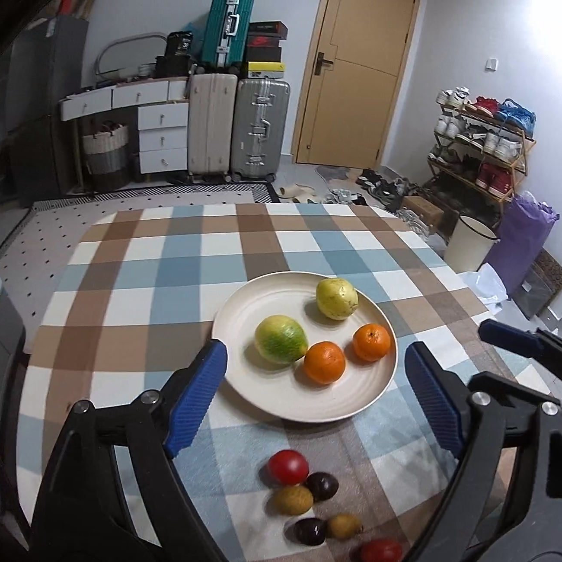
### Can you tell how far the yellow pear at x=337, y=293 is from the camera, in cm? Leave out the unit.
29.7

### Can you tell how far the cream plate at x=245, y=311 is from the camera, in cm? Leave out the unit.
29.9

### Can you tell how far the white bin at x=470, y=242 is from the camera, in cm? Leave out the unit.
118.4

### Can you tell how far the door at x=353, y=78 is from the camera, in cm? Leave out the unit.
192.0

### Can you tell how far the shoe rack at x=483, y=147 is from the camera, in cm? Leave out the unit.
118.5

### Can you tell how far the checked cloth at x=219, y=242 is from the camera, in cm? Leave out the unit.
41.3

